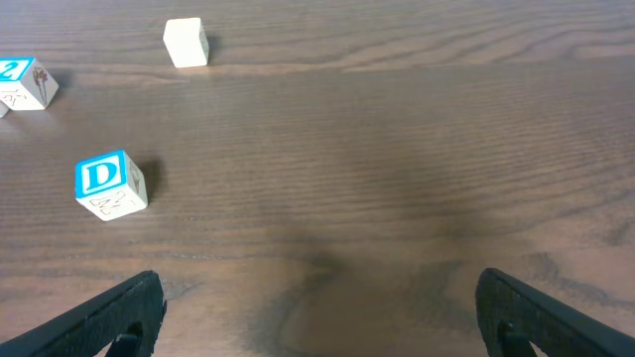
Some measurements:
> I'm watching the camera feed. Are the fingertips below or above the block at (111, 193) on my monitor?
below
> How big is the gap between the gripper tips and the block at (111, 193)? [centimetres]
16
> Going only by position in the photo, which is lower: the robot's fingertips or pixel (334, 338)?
pixel (334, 338)
